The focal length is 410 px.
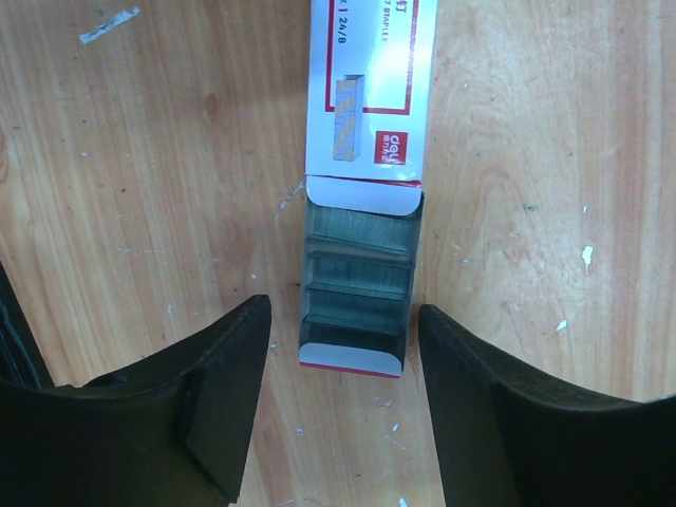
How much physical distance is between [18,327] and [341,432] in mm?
148

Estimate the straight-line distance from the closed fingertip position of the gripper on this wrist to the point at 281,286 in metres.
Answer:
0.027

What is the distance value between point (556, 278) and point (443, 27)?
9.2cm

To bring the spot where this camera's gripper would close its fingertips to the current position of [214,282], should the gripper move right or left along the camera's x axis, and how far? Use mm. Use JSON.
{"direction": "left", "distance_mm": 51}

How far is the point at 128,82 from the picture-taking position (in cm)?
15.1

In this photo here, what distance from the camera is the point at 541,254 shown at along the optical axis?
0.141m

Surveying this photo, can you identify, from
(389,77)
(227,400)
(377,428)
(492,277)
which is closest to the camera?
(227,400)

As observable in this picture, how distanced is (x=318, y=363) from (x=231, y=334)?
0.054 m

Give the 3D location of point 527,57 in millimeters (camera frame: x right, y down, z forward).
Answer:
(58, -63, 129)

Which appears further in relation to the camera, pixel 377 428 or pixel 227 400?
pixel 377 428

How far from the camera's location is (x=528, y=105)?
132 millimetres

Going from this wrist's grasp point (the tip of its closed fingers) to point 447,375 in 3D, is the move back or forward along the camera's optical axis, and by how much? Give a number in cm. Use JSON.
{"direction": "back", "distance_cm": 4.9}

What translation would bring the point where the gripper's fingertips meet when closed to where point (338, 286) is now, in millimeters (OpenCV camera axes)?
(-1, -8, -1)

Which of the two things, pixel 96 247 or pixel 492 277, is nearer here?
pixel 492 277

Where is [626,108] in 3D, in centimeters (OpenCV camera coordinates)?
(8.8, -4.7, 12.7)

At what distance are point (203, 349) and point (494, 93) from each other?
11.6 centimetres

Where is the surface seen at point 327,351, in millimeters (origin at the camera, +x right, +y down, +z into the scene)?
(-6, 34, 150)

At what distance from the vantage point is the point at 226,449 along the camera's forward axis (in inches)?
3.71

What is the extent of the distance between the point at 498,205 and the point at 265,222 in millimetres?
83

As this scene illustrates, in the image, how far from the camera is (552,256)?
14.1 cm

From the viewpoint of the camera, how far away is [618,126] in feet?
0.422

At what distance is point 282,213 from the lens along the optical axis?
15.3 centimetres

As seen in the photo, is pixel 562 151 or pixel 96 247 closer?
pixel 562 151

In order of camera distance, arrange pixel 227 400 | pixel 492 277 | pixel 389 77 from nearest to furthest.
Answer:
pixel 227 400, pixel 389 77, pixel 492 277

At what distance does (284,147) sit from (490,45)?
0.075 meters

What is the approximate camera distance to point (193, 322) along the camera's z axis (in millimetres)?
169

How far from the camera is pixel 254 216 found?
155mm
